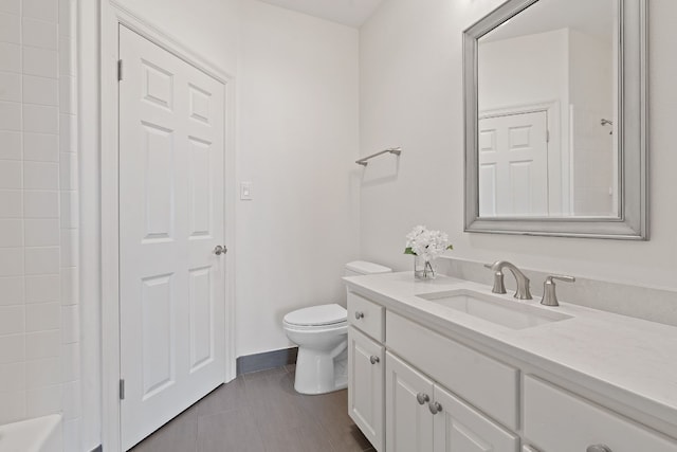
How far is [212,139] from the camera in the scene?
6.64 ft

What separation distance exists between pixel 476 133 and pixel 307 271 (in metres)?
1.53

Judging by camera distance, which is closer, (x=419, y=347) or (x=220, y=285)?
(x=419, y=347)

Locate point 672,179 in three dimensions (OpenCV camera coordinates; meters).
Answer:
(0.92, -0.13, 0.89)

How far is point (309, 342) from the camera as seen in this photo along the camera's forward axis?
1945mm

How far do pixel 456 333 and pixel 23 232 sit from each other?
1.61 metres

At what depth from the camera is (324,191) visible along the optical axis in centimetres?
254

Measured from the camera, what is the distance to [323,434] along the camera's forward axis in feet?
5.34

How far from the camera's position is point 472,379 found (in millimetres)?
892

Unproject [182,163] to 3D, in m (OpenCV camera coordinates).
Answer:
(-0.88, -0.35, 1.82)

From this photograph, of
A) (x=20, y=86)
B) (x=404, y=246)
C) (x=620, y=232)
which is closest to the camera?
(x=620, y=232)

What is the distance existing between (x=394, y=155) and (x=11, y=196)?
191cm

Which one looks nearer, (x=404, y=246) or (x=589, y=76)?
(x=589, y=76)

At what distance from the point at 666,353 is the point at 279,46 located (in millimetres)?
2580

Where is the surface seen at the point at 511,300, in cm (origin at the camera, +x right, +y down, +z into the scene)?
(63, 27, 118)

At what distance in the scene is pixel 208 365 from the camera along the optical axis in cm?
200

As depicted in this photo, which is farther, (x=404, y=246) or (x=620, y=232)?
(x=404, y=246)

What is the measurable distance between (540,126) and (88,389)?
2.11 meters

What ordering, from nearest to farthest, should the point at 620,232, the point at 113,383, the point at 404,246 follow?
the point at 620,232 < the point at 113,383 < the point at 404,246

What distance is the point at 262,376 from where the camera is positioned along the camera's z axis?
2.23 m

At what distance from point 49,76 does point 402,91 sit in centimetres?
176

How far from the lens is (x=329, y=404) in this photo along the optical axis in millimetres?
1890

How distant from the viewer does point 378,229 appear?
2.38 metres
